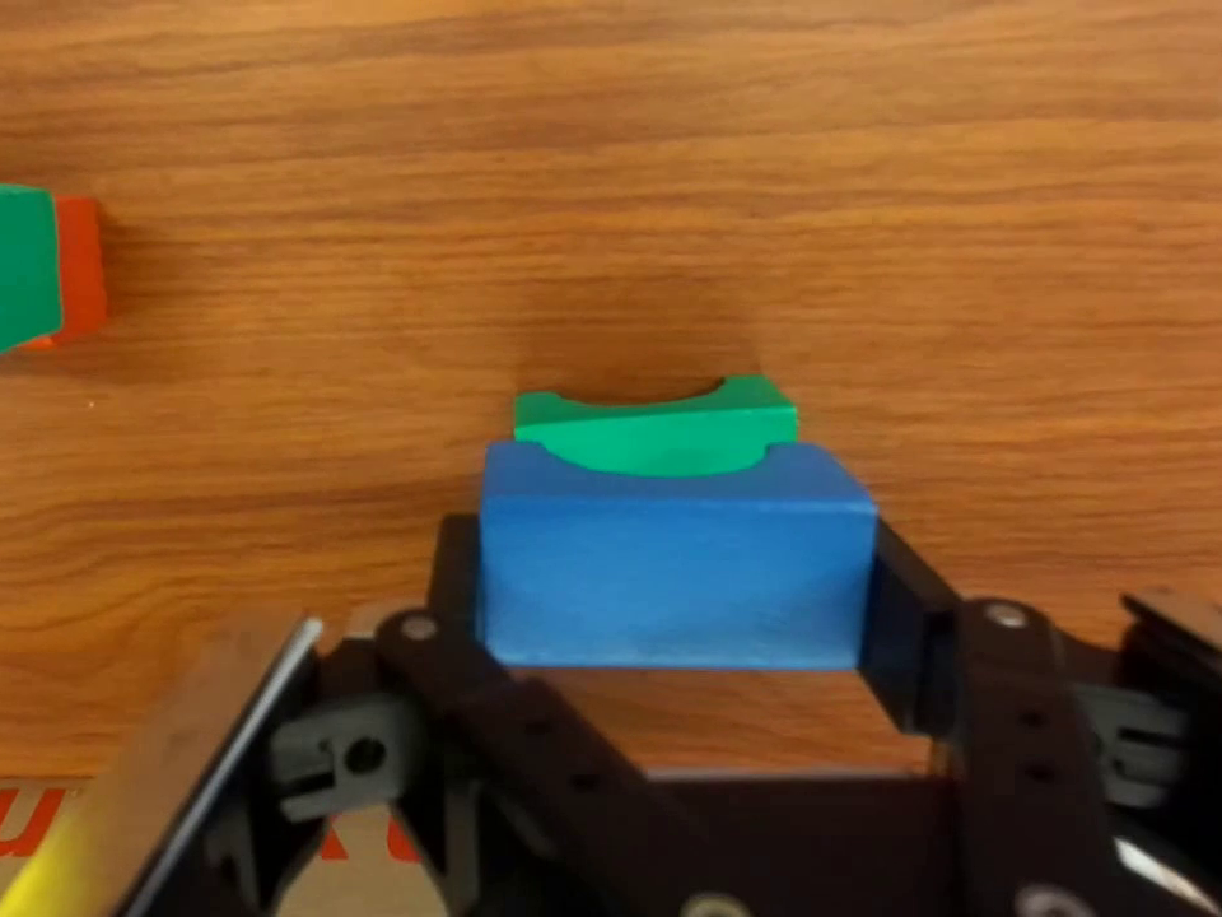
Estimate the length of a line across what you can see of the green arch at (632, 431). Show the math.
True span ~ 5.1 cm
Endpoints: (520, 441), (796, 419)
Span in pixels = sqrt((796 - 520)**2 + (441 - 419)**2) = 277 px
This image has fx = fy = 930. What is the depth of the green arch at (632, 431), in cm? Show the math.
Distance from the camera = focal length * true span / span in pixels = 930 * 5.1 / 277 = 17.1 cm
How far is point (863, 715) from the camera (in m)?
0.267
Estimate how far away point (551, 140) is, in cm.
21.9
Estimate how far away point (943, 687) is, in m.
0.126
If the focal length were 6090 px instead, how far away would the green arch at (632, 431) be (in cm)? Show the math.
Distance from the camera = focal length * true span / span in pixels = 6090 * 5.1 / 277 = 112.1 cm
